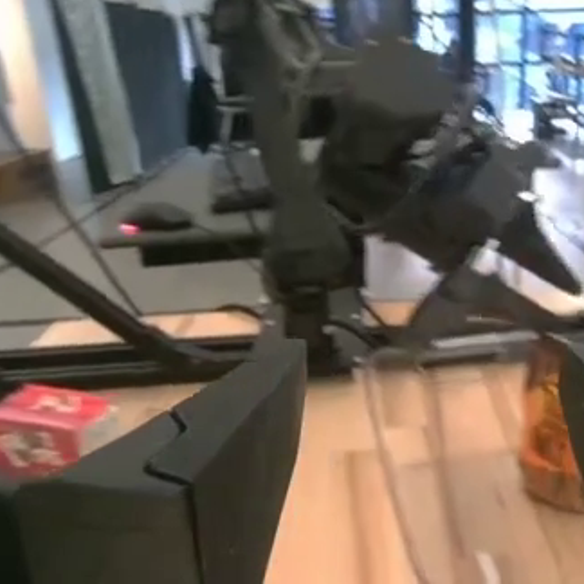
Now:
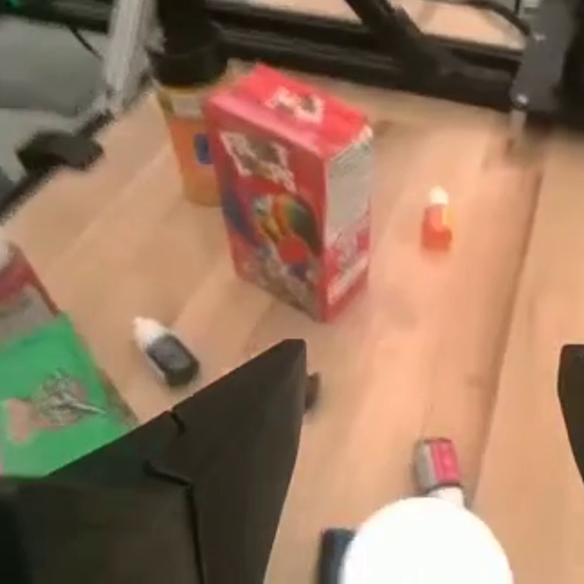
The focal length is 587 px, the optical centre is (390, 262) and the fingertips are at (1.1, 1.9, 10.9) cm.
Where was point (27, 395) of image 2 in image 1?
out of view
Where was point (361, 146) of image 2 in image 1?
[107, 418]
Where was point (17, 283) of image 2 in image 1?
out of view
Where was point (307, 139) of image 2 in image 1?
[63, 422]
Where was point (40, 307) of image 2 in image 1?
out of view
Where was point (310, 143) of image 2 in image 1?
[66, 423]
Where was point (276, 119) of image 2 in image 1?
[39, 415]
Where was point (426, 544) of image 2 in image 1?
out of view
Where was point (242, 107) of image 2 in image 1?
[11, 413]
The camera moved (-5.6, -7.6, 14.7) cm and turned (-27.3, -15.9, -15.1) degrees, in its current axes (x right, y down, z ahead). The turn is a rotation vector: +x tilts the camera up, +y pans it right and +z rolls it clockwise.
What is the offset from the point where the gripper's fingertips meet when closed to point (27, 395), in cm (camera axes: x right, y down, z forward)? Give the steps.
Same point in image 1: out of view, so can't triangulate
Estimated depth ≈ 16.4 cm
Right of the camera = (x − centre x) × depth ÷ focal length = (27 − 390) × 16.4 ÷ 587 = -10.1 cm
Down from the camera = (y − centre y) × depth ÷ focal length = (395 − 262) × 16.4 ÷ 587 = 3.7 cm
From the fingertips = (right, down, depth) − fingertips = (-10.1, 3.7, 16.4) − (1.1, 1.9, 10.9) = (-11.2, 1.8, 5.5) cm
Between the fingers? no
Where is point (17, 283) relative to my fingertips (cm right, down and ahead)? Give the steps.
Same point in image 1: out of view, so can't triangulate
Estimated depth ≈ 25.9 cm
Right of the camera = (x − centre x) × depth ÷ focal length = (17 − 390) × 25.9 ÷ 587 = -16.5 cm
Down from the camera = (y − centre y) × depth ÷ focal length = (283 − 262) × 25.9 ÷ 587 = 0.9 cm
From the fingertips = (right, down, depth) − fingertips = (-16.5, 0.9, 25.9) − (1.1, 1.9, 10.9) = (-17.6, -1.0, 15.0) cm
Between the fingers? no
